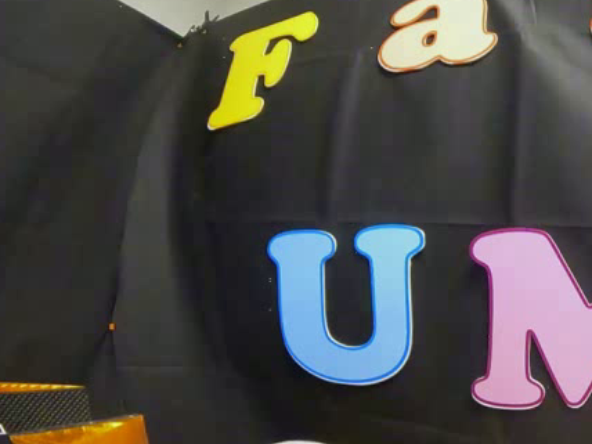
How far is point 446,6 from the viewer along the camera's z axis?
30.69 inches

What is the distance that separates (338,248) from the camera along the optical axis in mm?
783

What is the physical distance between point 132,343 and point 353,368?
1.501 feet

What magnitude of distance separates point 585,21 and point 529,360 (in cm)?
67.6

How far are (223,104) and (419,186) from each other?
21.13 inches

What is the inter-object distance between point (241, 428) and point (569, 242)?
29.30 inches

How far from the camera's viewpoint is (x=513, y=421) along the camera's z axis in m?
0.539

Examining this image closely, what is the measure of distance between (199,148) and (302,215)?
0.343 metres

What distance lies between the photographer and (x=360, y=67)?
33.30 inches

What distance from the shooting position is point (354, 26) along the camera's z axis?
848 millimetres

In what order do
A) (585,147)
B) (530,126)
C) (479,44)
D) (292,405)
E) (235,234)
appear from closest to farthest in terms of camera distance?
(585,147) → (530,126) → (479,44) → (292,405) → (235,234)

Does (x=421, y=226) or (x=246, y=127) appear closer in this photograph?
(x=421, y=226)

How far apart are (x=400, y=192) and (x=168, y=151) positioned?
0.490m

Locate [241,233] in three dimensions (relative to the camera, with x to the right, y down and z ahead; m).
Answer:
(-0.113, 0.022, 0.904)

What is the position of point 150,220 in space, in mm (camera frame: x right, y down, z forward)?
(-302, -14, 863)

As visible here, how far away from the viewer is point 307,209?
81.8cm

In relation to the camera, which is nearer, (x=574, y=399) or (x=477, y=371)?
(x=574, y=399)

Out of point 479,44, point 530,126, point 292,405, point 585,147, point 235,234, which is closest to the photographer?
point 585,147

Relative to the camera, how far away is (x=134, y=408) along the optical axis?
82.0cm

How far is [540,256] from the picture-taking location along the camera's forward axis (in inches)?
21.51

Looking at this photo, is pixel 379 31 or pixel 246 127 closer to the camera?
pixel 379 31

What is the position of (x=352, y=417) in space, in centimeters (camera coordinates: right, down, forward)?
(7.9, 39.9, 73.7)

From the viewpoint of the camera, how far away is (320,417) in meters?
0.782
